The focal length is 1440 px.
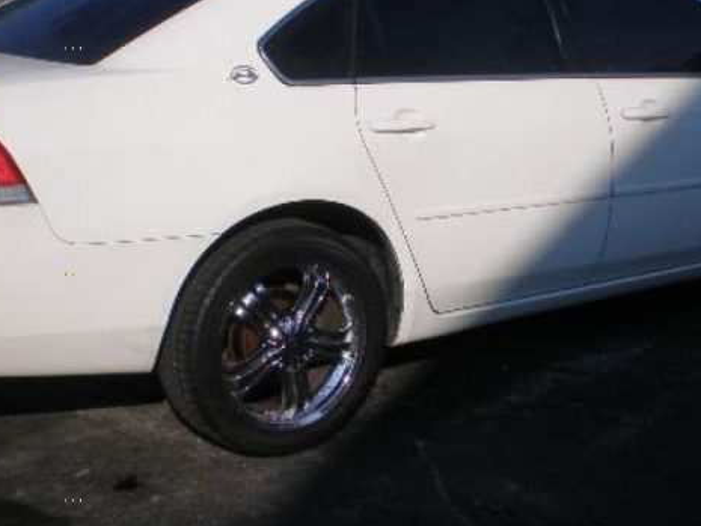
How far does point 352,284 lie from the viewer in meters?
4.59

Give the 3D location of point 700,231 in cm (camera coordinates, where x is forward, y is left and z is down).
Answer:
(555, -136, -12)

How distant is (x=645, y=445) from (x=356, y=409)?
0.95 meters

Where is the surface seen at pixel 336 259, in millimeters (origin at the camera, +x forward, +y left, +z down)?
(4536, 43, -10)

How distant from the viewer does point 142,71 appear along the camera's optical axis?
13.9ft

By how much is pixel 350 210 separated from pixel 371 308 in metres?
0.34

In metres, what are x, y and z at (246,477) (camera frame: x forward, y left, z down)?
(4.42, 0.32, 0.65)

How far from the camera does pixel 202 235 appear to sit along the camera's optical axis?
423cm

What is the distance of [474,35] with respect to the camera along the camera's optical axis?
195 inches

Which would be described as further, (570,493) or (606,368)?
(606,368)

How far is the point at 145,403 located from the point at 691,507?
194 centimetres

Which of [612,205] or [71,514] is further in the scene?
[612,205]

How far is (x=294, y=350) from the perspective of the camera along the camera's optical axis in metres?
4.59

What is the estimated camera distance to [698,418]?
4942 mm

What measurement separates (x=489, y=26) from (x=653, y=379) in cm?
146

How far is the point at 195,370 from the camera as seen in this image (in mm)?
4333

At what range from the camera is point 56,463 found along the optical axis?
455 centimetres

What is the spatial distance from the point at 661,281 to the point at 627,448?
1.06 m

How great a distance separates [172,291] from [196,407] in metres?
0.39

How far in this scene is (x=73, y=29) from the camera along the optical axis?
4.69 meters

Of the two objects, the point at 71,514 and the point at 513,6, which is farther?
the point at 513,6
